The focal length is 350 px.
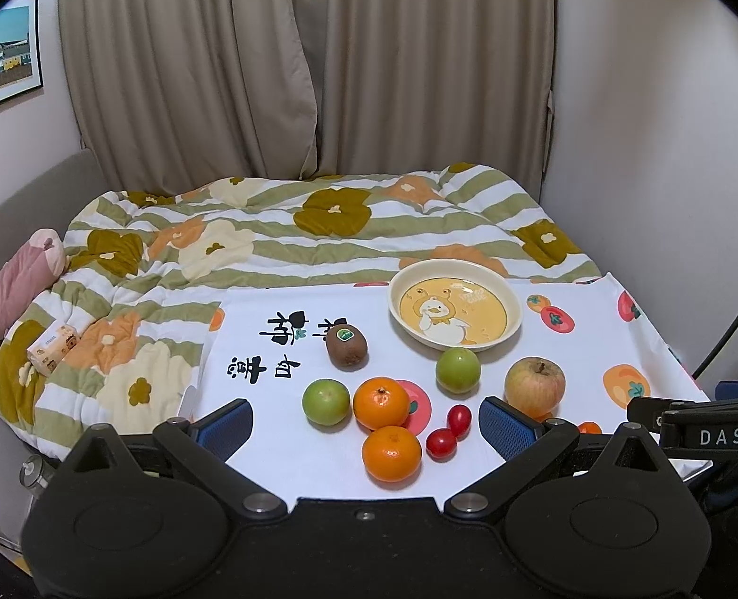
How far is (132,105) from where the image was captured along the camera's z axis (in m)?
1.14

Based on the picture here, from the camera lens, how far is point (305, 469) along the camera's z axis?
1.103ft

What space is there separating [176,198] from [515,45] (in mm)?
1667

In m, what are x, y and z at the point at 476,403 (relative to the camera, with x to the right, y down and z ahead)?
(0.131, 0.124, 0.398)

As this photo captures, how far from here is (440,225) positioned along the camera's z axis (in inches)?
40.61

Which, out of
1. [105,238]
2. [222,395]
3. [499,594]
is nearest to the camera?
[499,594]

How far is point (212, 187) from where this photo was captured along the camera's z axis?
54.08 inches

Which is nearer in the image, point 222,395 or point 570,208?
point 222,395

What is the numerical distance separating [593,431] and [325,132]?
135.1cm

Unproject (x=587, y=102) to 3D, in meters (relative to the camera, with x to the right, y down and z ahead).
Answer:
(0.841, -0.779, 1.005)

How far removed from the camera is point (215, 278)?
920mm

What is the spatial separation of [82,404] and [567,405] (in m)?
0.94

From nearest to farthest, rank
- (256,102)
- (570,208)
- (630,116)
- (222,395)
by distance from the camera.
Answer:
(222,395)
(630,116)
(256,102)
(570,208)

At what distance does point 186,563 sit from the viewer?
0.123 feet

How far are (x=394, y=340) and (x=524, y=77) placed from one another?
1.42m

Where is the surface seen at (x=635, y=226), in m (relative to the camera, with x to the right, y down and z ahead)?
(0.878, -0.256, 0.896)

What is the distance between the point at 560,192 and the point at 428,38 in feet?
2.83

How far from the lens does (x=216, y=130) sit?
125.8 centimetres

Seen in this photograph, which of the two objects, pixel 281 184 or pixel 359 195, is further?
pixel 281 184

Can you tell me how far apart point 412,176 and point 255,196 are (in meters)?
0.63

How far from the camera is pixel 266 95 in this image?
1.14m

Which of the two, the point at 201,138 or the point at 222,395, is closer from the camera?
the point at 222,395

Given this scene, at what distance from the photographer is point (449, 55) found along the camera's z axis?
3.841 feet
